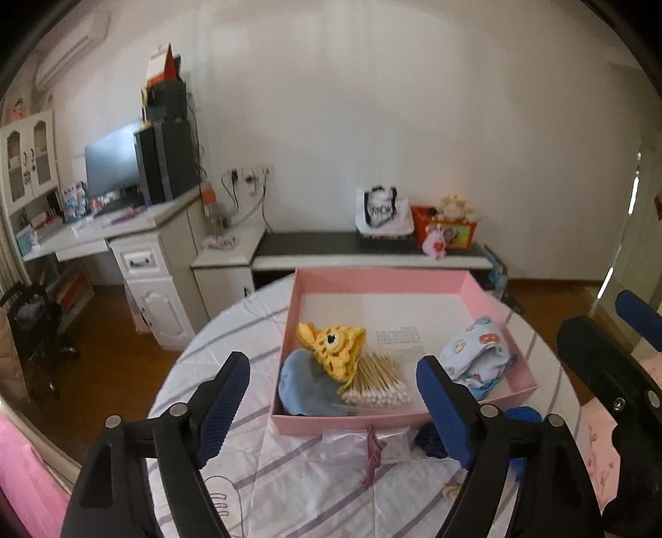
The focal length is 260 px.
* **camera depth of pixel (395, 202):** 135.8 cm
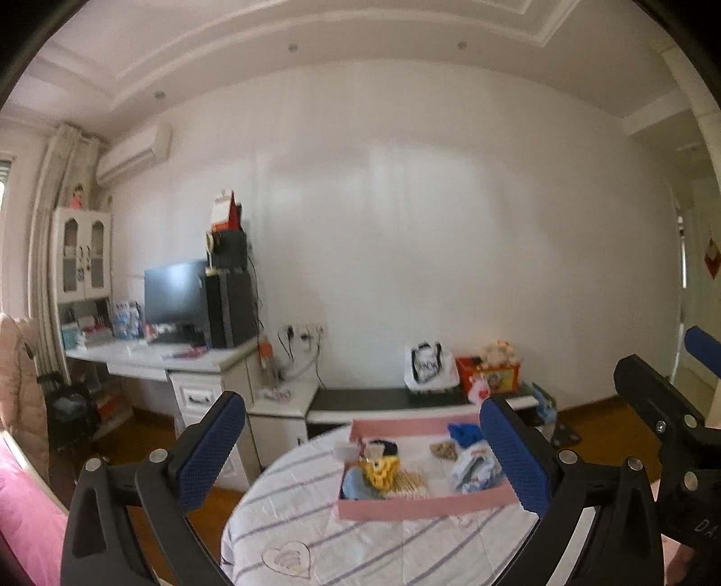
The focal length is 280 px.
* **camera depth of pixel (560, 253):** 157.8 cm
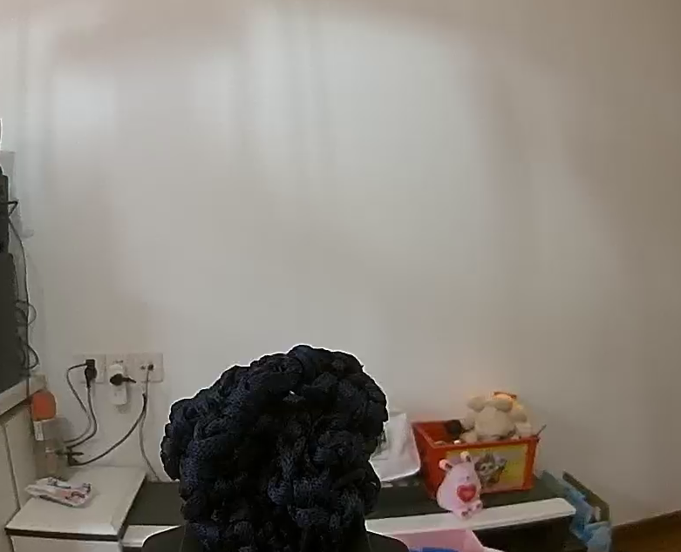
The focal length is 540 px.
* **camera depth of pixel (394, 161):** 190.0 cm
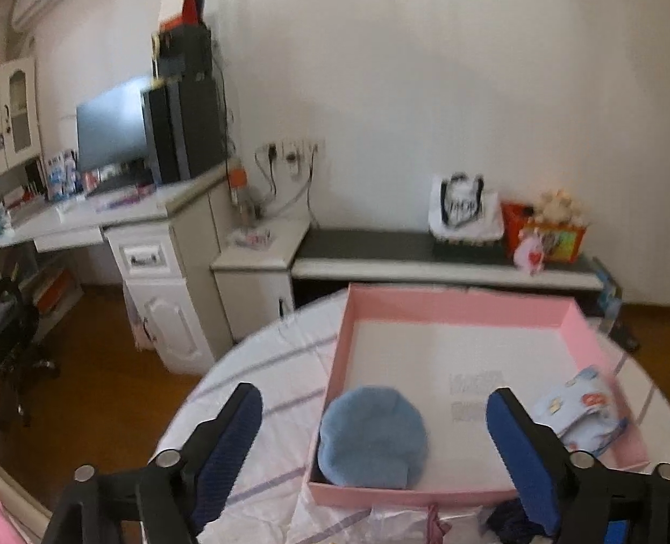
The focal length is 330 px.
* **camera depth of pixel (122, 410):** 128.2 cm
